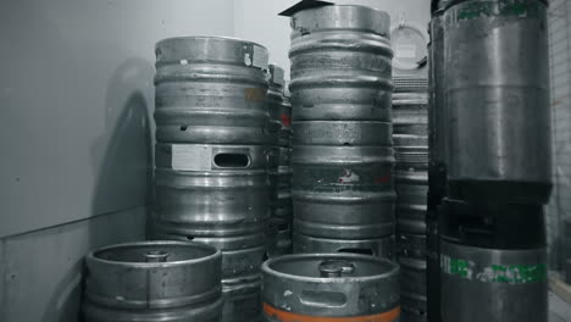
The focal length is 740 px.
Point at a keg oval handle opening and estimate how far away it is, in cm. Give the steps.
Location: (322, 299)
Edge pixels: (299, 296), (347, 300)
Apparent span = √((347 − 299)² + (300 − 296)²) = 48 px
Real span ≈ 12.9 cm
Distance = focal length × real span ÷ apparent span = 740 × 12.9 ÷ 48 = 198.9 cm
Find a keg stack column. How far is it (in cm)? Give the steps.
Location: (280, 166)
Edge pixels: (277, 66), (280, 254)
Apparent span = √((280 − 277)² + (254 − 66)²) = 188 px
Real span ≈ 79.3 cm
Distance = focal length × real span ÷ apparent span = 740 × 79.3 ÷ 188 = 312.1 cm
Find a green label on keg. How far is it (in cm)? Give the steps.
Location: (494, 271)
Edge pixels: (441, 266), (547, 275)
Apparent span = √((547 − 441)² + (275 − 266)²) = 106 px
Real span ≈ 28.2 cm
Distance = focal length × real span ÷ apparent span = 740 × 28.2 ÷ 106 = 196.9 cm
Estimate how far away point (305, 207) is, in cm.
278.4
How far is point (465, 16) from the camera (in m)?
1.985
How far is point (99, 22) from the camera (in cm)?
244.8
